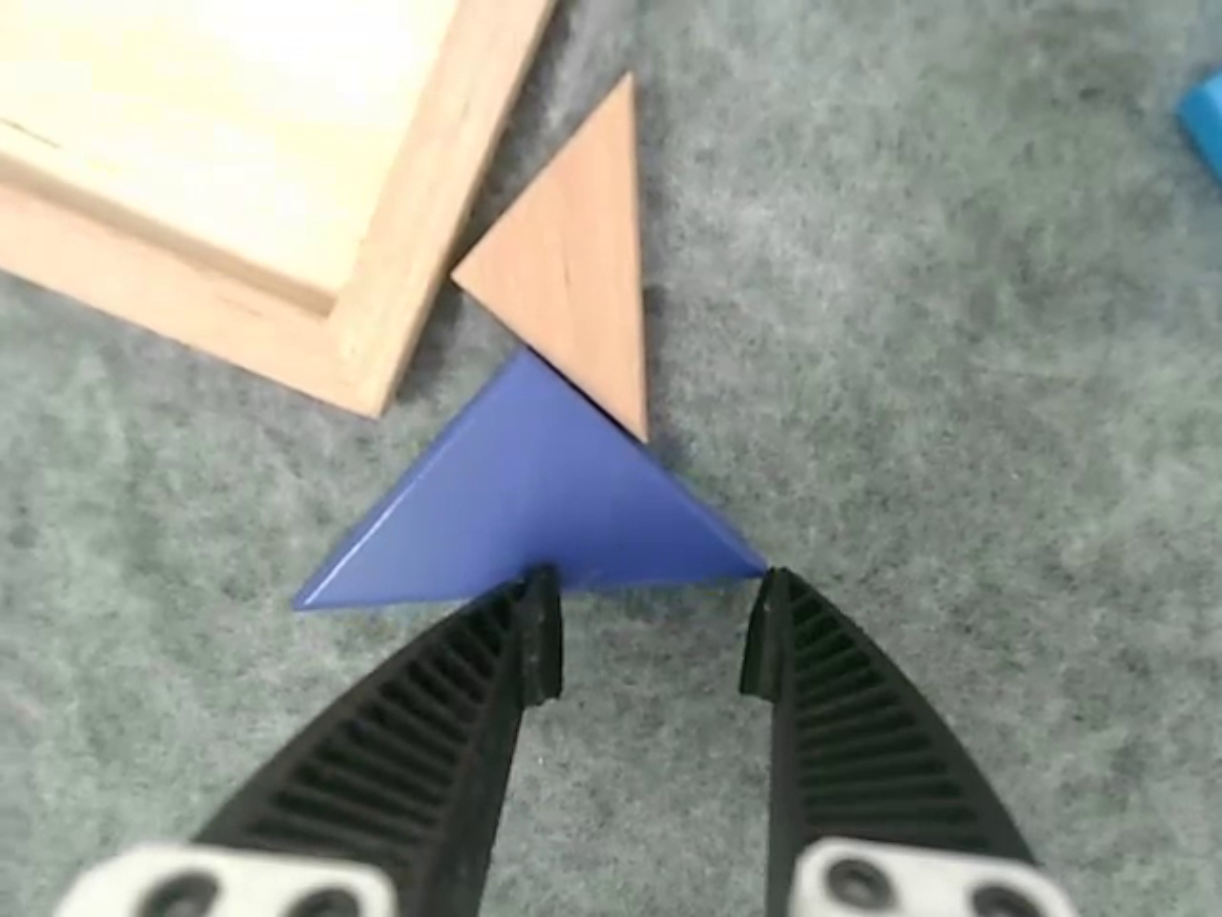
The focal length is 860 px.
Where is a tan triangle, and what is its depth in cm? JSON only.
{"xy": [575, 268], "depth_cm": 11.2}
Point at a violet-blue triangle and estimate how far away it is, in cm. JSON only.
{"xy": [537, 505], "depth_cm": 11.5}
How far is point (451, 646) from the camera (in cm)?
10.2
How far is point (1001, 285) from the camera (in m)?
0.13
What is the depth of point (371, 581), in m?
0.12
